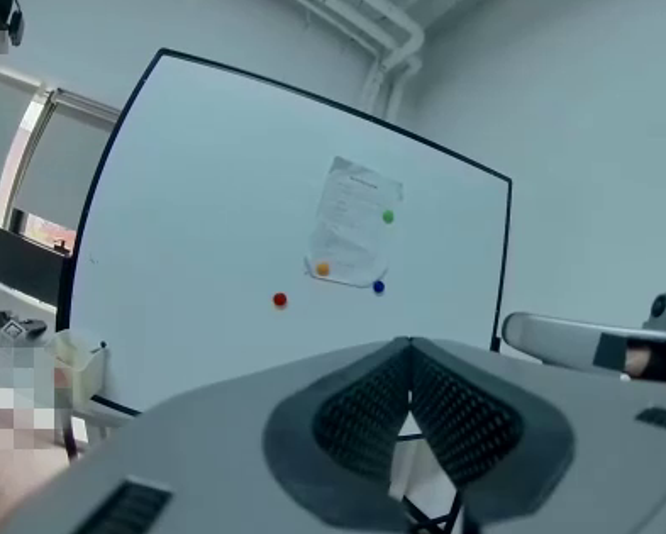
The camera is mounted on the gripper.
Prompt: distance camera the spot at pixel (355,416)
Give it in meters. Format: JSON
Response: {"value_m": 0.083}

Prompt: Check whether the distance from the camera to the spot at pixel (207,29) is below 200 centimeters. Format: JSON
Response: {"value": true}

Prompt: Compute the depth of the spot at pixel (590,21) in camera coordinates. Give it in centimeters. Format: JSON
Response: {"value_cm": 45.6}

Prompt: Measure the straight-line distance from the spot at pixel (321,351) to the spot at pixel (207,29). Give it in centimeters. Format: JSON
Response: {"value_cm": 184.0}

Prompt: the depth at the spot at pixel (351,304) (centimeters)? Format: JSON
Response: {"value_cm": 64.6}

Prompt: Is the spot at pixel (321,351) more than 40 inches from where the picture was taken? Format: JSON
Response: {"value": false}

